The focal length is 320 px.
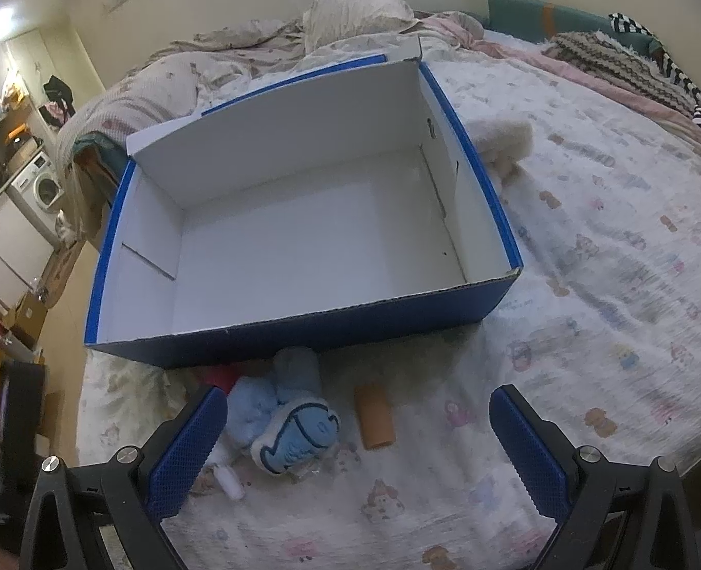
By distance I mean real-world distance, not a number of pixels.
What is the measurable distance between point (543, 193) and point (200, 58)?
1274 millimetres

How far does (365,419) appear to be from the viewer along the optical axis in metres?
0.225

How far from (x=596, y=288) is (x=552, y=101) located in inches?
19.37

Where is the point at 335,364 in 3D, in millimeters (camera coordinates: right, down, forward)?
(-13, 66, 259)

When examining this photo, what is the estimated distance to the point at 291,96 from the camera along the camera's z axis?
0.267m

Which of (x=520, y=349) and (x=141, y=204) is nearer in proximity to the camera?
(x=520, y=349)

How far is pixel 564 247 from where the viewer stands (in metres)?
0.268

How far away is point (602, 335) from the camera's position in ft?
0.678

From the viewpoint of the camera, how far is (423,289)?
0.280 meters

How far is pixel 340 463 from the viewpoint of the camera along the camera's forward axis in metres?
0.207

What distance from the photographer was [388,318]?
0.645 ft

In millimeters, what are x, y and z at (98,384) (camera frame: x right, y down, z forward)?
(-324, 121, 295)

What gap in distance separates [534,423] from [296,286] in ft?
0.844

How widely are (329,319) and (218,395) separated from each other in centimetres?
8.8

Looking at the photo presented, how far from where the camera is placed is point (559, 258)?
0.868 feet

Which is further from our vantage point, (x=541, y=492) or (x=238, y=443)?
(x=238, y=443)

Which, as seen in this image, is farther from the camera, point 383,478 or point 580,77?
point 580,77

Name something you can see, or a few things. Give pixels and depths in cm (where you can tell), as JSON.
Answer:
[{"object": "washing machine", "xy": [43, 188]}, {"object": "blue box", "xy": [311, 332]}, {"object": "blue plush", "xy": [290, 430], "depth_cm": 18.5}, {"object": "brown roll", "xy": [373, 417], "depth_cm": 22.4}, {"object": "cream plush", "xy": [506, 147], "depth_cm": 29.8}]
